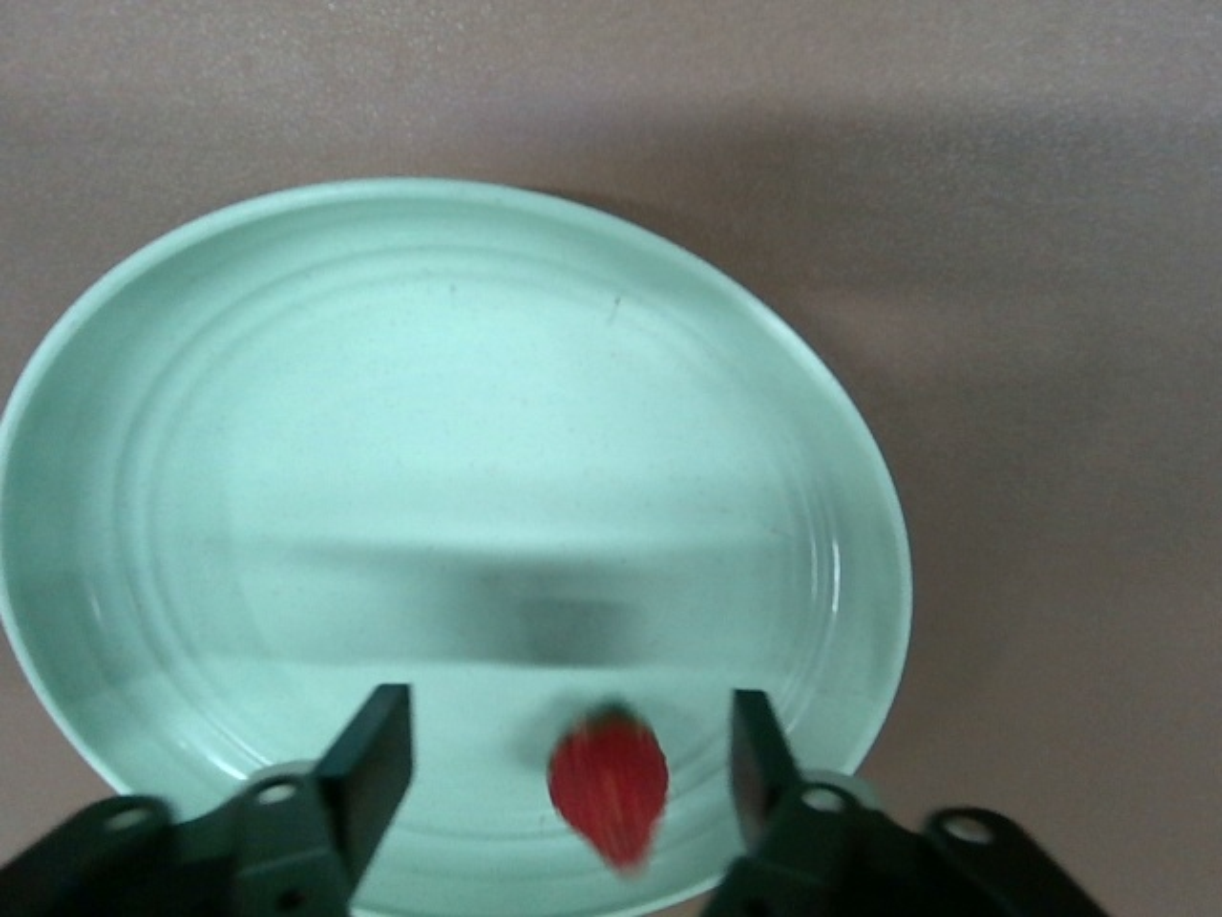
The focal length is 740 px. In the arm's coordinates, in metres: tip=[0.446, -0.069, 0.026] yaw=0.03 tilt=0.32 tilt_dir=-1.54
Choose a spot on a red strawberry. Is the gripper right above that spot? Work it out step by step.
Red strawberry: at (608, 778)
Spot straight below the gripper: (576, 661)
Gap right in the picture ≈ 0.007 m
Gap up in the picture ≈ -0.026 m
Picture right, in the arm's axes = (cos(yaw), sin(yaw)) = (cos(0.03), sin(0.03)) = (1.000, 0.030)
Picture up, in the arm's axes = (-sin(yaw), cos(yaw)) = (-0.030, 1.000)
Move = gap right * picture right + gap up * picture up = 0.007 * (1.000, 0.030) + (-0.026) * (-0.030, 1.000) = (0.008, -0.026) m
Goal = tip + move = (0.446, -0.069) + (0.008, -0.026) = (0.454, -0.095) m
Length of the move = sqrt(0.008^2 + (-0.026)^2) = 0.027 m
Lined up (within 0.02 m)? 0.027 >= 0.02, so no
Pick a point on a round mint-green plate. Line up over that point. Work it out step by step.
Round mint-green plate: at (464, 440)
Spot straight below the gripper: (576, 661)
Gap right in the picture ≈ -0.023 m
Gap up in the picture ≈ 0.063 m
Picture right, in the arm's axes = (cos(yaw), sin(yaw)) = (cos(0.03), sin(0.03)) = (1.000, 0.030)
Picture up, in the arm's axes = (-sin(yaw), cos(yaw)) = (-0.030, 1.000)
Move = gap right * picture right + gap up * picture up = -0.023 * (1.000, 0.030) + 0.063 * (-0.030, 1.000) = (-0.025, 0.062) m
Goal = tip + move = (0.446, -0.069) + (-0.025, 0.062) = (0.421, -0.007) m
Length of the move = sqrt((-0.025)^2 + 0.062^2) = 0.067 m
Lined up before the move (within 0.02 m)? 0.067 >= 0.02, so no
